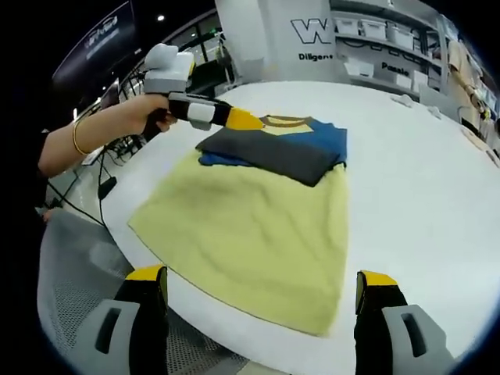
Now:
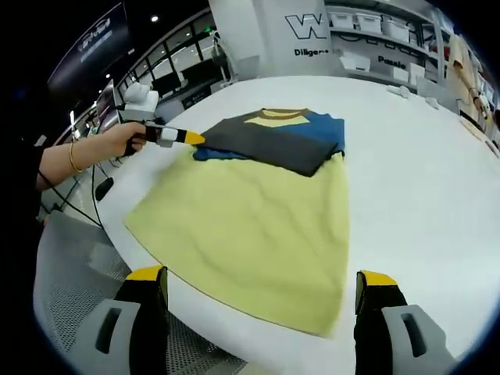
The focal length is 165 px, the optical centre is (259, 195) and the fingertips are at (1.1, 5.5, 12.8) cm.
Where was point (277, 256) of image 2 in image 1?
[279, 260]
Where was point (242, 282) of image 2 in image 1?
[244, 283]
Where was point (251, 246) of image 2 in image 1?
[253, 250]
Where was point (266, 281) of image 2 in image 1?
[268, 284]
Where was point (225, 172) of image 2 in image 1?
[230, 177]
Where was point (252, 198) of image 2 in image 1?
[256, 204]
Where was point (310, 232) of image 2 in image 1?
[310, 238]
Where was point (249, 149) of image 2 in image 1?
[254, 156]
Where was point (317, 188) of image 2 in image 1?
[319, 197]
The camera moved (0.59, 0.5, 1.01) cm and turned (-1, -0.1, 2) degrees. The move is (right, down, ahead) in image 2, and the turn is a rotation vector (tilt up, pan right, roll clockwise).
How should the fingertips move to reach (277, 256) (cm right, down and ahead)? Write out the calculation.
Same point in image 1: (279, 260)
Lens distortion: small
Corrected for the turn = (279, 260) rotated by (1, 0.1, -2) degrees = (281, 256)
Shift in x = 281 - 277 = 4 px, too small to triangulate
Depth: about 16.0 cm
Right of the camera: about 1.9 cm
Down from the camera: about 6.2 cm
From the fingertips = (right, down, depth) - fingertips = (1.9, 6.2, 16.0) - (1.1, 5.5, 12.8) = (0.8, 0.7, 3.2) cm
Between the fingers? no
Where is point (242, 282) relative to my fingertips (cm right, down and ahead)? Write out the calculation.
Same point in image 1: (244, 283)
Lens distortion: small
Corrected for the turn = (244, 283) rotated by (1, 0.1, -2) degrees = (247, 280)
Shift in x = 247 - 242 = 5 px, too small to triangulate
Depth: about 14.9 cm
Right of the camera: about -1.7 cm
Down from the camera: about 8.7 cm
From the fingertips = (right, down, depth) - fingertips = (-1.7, 8.7, 14.9) - (1.1, 5.5, 12.8) = (-2.8, 3.2, 2.1) cm
Between the fingers? no
